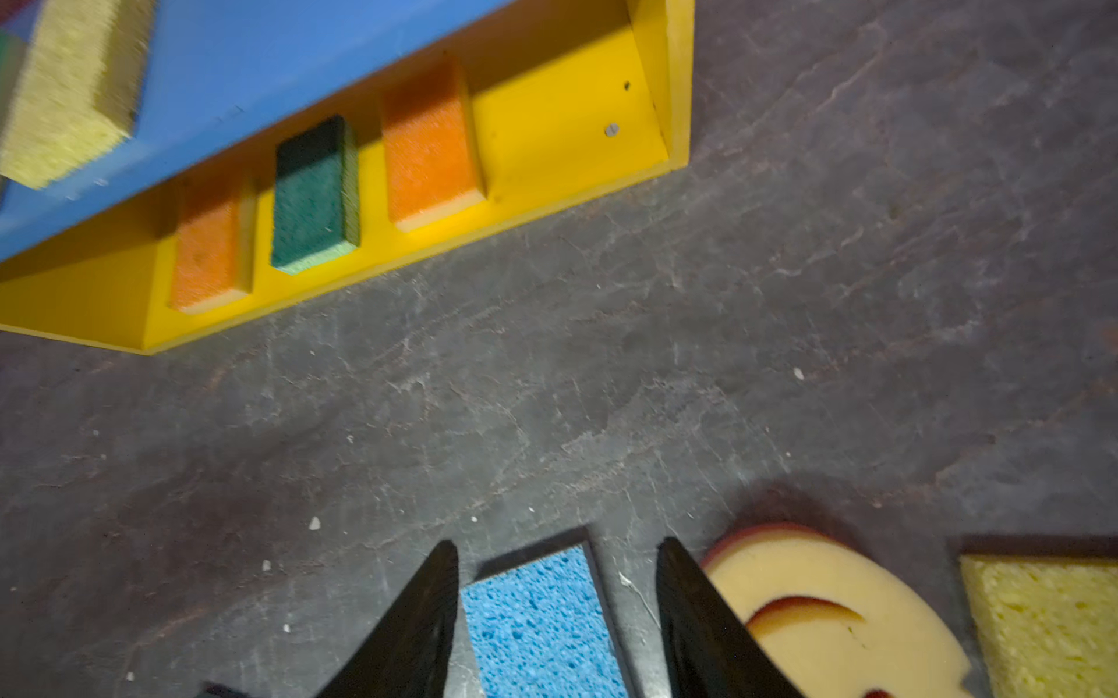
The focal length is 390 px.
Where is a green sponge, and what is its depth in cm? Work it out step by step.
Pixel: (316, 226)
Edges: (315, 127), (315, 266)
Span in pixels = 266 - 127 = 139 px
Physical span ≈ 11.2 cm
Depth = focal length * physical span / span in pixels = 390 * 11.2 / 139 = 31.4 cm
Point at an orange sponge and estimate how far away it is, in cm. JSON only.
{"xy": [437, 185], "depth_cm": 27.3}
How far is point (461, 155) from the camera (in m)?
0.271
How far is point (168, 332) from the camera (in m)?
0.357
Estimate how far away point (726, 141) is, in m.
0.249
